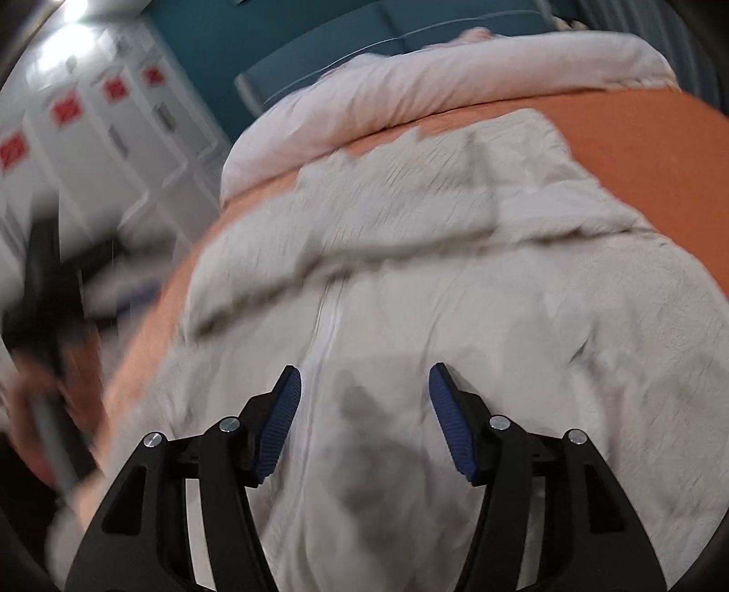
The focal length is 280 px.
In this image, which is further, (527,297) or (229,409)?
(229,409)

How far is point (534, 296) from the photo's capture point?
0.400ft

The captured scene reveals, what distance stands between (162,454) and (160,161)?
1.755 meters

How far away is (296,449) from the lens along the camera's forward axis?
0.411 feet

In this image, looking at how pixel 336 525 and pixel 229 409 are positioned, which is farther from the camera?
pixel 229 409

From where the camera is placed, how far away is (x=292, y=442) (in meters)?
0.130

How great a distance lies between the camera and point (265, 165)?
0.803 meters

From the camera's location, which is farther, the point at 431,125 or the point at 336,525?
the point at 431,125

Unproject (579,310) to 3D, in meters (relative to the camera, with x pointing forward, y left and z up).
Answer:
(0.107, -0.101, -0.006)

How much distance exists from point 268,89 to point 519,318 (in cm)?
180.1

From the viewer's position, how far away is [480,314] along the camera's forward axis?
0.128 metres

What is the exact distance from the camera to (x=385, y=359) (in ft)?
0.454

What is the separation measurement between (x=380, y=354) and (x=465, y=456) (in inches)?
3.16

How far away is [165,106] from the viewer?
3.666 ft

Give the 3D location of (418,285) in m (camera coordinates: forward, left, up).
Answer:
(0.167, -0.030, 0.007)

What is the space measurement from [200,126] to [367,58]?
1.282m

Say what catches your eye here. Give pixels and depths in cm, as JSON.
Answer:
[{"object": "coat", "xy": [456, 283], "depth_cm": 15.2}]

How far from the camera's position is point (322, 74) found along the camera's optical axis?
1169mm
